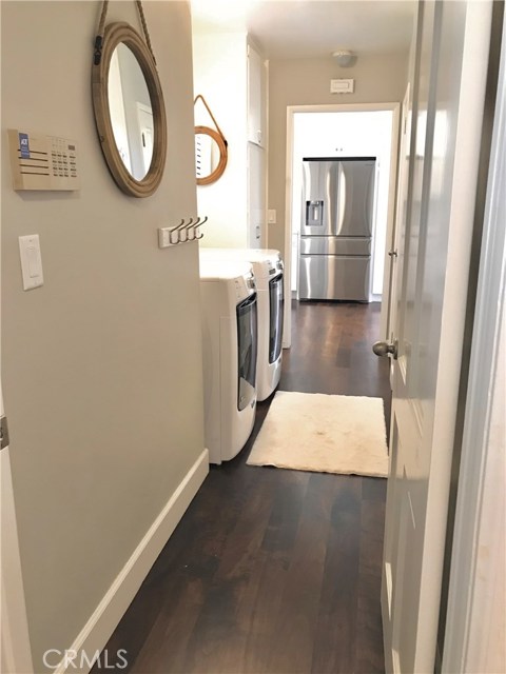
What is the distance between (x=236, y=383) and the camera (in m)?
2.79

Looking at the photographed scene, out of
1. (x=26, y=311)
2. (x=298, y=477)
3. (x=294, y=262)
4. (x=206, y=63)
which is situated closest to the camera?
(x=26, y=311)

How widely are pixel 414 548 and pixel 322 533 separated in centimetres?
129

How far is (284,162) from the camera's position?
4.62m

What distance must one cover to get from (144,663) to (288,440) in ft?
5.30

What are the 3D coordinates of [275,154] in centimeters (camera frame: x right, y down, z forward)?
(19, -157, 462)

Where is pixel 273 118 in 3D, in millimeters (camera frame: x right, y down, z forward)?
(174, -1848, 4539)

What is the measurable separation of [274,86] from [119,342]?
352 cm

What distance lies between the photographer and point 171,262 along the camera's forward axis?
2121mm

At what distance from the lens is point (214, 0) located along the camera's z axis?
123 inches

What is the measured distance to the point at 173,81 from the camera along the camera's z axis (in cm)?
210

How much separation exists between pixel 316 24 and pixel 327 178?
3186 millimetres

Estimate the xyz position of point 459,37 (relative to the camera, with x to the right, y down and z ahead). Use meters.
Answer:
(0.28, -0.40, 0.72)

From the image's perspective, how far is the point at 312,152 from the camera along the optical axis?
6.93m

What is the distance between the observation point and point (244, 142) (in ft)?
12.7

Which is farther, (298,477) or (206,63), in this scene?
(206,63)

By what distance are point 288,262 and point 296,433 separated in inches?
79.3

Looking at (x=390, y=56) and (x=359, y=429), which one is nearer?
(x=359, y=429)

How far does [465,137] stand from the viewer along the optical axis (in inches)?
26.8

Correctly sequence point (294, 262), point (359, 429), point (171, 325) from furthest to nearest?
point (294, 262) > point (359, 429) > point (171, 325)

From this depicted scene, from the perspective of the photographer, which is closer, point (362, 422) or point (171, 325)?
point (171, 325)

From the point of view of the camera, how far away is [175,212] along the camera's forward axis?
2.15 meters

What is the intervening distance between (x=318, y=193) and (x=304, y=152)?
0.61 meters
